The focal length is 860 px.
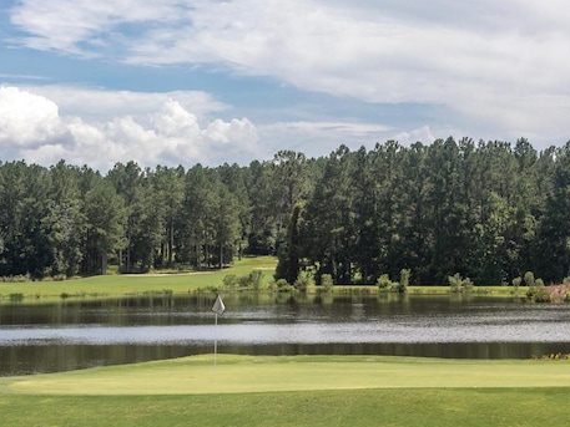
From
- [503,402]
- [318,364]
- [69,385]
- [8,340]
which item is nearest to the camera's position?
[503,402]

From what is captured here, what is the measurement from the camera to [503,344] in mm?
46959

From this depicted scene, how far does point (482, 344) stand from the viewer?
155ft

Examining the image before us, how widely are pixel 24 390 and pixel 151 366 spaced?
8.22 metres

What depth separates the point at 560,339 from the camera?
48860mm

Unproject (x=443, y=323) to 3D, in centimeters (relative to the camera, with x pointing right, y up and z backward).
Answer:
(1122, -779, -6154)

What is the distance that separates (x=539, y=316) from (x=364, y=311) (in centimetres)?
1539

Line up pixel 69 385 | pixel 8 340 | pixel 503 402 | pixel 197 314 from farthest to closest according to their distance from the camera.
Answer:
pixel 197 314
pixel 8 340
pixel 69 385
pixel 503 402

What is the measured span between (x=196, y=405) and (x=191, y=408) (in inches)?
11.1

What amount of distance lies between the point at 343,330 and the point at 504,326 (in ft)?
34.8

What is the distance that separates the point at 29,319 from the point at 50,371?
34.8m

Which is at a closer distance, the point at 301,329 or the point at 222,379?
the point at 222,379

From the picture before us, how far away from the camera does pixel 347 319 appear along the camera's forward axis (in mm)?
66794

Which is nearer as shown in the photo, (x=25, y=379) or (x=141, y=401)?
(x=141, y=401)

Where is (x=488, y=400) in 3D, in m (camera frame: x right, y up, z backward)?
(4.38, -4.03, -18.72)

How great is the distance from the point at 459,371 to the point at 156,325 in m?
41.2

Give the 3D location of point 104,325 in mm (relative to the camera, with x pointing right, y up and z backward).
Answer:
(-13636, -8471, -64626)

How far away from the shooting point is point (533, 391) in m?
19.3

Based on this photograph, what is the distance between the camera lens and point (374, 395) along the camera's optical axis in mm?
19235

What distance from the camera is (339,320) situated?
65773mm

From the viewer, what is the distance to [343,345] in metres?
47.3

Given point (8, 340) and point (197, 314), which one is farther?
point (197, 314)

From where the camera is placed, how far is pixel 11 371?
38.7 m
